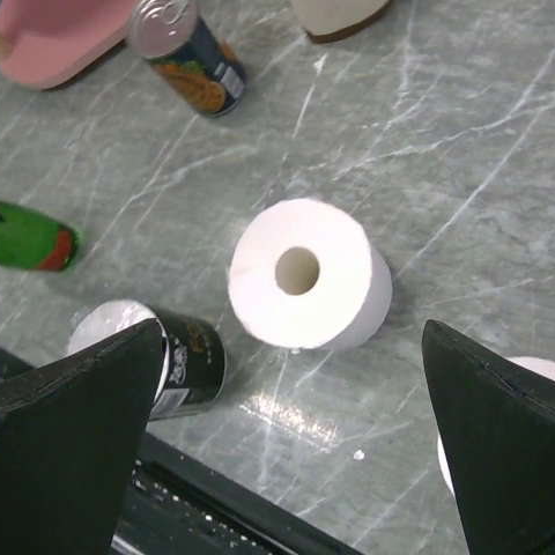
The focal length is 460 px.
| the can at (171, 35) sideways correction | left by 11.7 cm |
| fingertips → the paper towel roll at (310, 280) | 18.9 cm |
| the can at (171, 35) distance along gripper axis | 33.6 cm |
